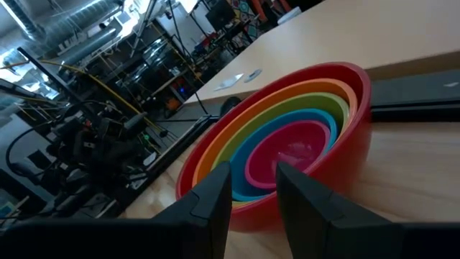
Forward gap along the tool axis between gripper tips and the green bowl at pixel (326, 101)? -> 18.5 cm.
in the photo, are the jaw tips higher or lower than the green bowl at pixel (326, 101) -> Lower.
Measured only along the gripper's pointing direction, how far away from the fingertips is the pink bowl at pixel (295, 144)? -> 19.4 cm.
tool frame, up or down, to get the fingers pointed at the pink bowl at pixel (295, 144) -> Down.
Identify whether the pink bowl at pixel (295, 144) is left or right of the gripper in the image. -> Right.
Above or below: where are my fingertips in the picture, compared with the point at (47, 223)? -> Above.
